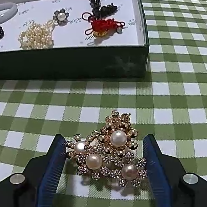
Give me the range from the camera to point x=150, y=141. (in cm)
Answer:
around 10.7 centimeters
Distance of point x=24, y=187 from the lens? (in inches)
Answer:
around 2.8 inches
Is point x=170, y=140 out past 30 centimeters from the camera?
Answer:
no
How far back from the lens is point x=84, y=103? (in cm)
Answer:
around 17.0 centimeters
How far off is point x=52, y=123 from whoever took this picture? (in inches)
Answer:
around 6.3 inches
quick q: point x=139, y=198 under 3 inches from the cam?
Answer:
no
